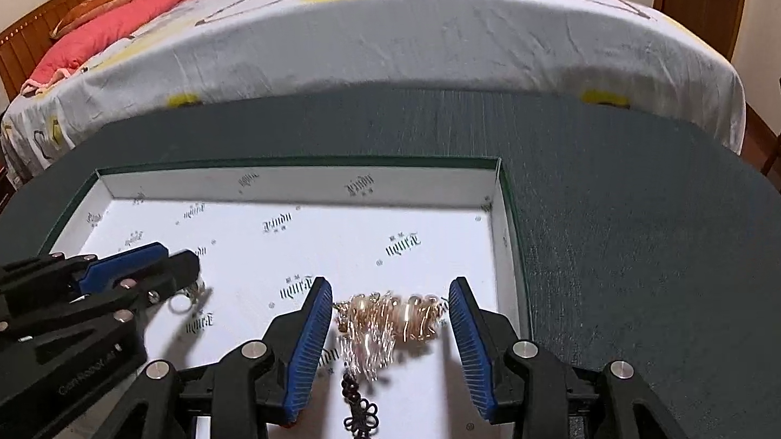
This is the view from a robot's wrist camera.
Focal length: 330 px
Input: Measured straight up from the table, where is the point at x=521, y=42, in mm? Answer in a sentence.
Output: Its height is 50 millimetres.
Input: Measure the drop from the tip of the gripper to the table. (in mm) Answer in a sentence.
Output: The tips are 31 millimetres up.
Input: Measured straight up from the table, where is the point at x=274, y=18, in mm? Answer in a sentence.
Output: Its height is 89 millimetres.
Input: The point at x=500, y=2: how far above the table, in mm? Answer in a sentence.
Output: It's 93 millimetres up.
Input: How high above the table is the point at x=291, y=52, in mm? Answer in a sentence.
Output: Its height is 44 millimetres.
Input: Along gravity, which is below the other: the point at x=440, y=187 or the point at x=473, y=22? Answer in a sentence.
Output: It's the point at x=440, y=187.
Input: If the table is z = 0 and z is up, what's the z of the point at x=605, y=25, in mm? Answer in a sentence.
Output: It's 83 millimetres up.
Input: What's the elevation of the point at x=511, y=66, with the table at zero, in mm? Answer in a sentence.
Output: It's 23 millimetres up.
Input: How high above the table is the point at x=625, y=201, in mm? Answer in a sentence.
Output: It's 0 millimetres up.
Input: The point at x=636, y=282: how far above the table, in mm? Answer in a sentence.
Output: Its height is 0 millimetres.
